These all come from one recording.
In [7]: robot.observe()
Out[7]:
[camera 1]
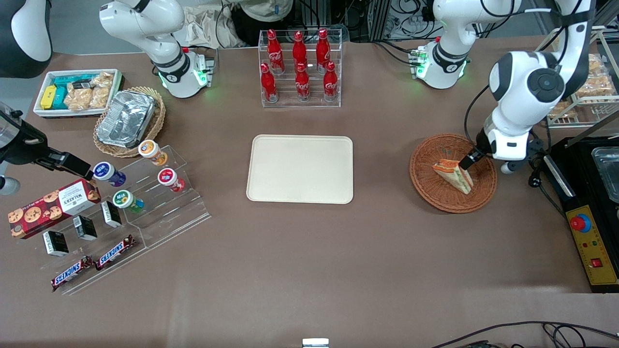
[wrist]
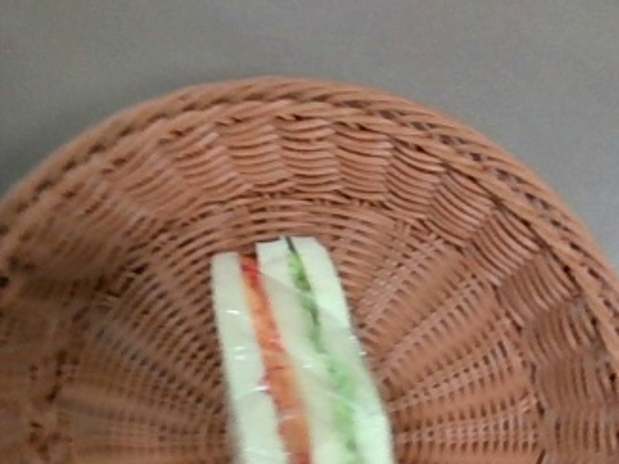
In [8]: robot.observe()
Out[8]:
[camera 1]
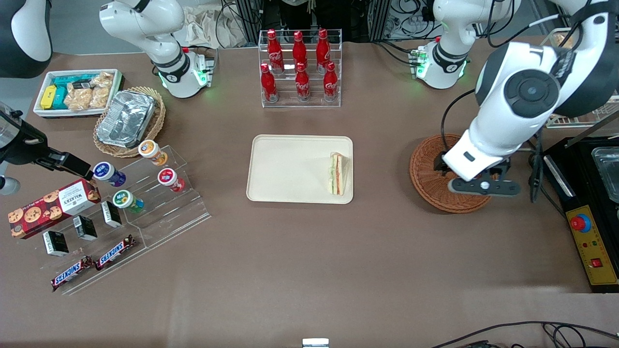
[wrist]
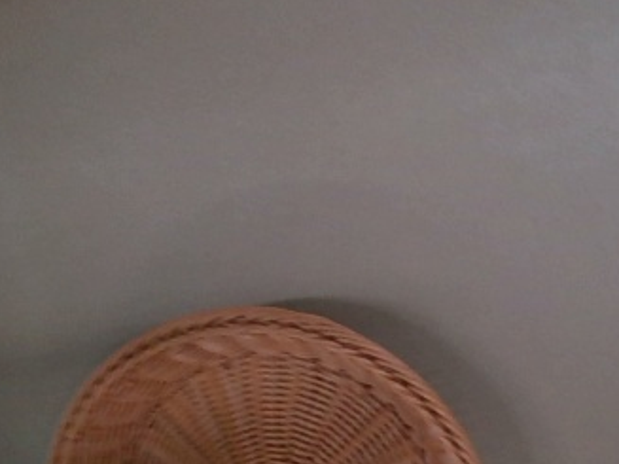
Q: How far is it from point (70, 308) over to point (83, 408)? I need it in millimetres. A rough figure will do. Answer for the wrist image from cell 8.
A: About 84 millimeters
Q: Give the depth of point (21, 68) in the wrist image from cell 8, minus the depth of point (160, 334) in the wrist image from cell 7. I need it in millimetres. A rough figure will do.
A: 191 millimeters
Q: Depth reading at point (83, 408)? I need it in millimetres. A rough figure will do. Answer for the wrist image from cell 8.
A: About 467 millimeters
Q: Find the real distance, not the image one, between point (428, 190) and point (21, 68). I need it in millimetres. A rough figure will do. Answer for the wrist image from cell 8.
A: About 280 millimeters
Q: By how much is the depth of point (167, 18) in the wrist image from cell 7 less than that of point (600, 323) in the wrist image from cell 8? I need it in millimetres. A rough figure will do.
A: 111 millimeters
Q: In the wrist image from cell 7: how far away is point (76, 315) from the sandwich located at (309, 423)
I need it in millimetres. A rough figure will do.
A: About 139 millimeters
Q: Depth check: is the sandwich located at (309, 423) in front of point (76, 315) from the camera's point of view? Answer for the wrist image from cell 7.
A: Yes
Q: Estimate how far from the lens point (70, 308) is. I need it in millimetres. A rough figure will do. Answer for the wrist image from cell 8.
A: About 523 millimeters
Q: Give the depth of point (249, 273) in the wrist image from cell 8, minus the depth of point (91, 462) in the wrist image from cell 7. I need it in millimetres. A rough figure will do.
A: 169 millimeters
